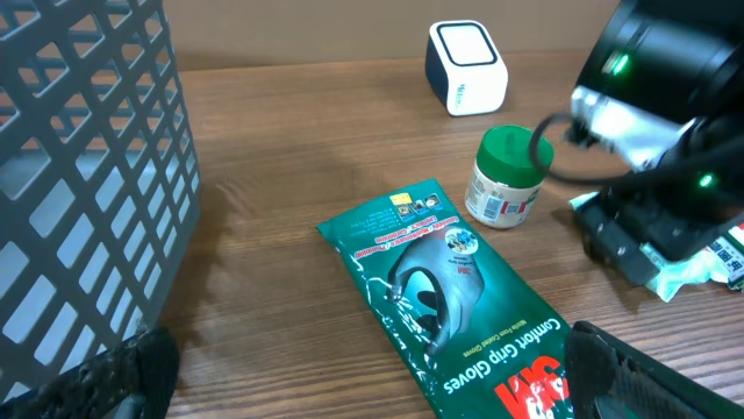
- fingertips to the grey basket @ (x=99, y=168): 18 centimetres
